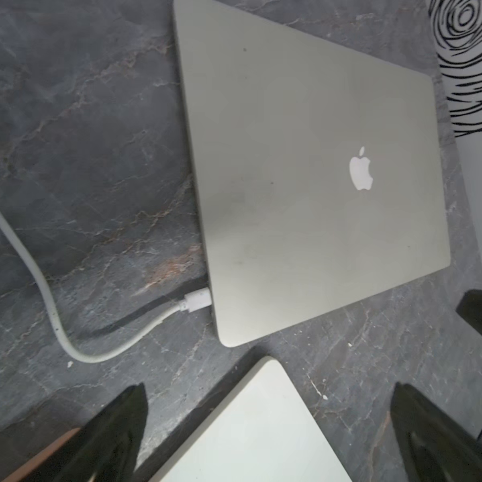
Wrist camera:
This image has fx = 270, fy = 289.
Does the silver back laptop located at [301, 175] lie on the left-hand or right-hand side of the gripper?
I'd say right.
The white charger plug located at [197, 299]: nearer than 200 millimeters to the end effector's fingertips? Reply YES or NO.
YES.
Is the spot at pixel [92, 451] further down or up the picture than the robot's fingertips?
In the picture, the spot at pixel [92, 451] appears further down.
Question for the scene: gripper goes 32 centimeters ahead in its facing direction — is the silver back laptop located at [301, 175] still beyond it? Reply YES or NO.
NO.
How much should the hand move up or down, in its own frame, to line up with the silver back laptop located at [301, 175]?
It's 37 millimeters up.
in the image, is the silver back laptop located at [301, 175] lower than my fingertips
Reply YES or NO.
NO.
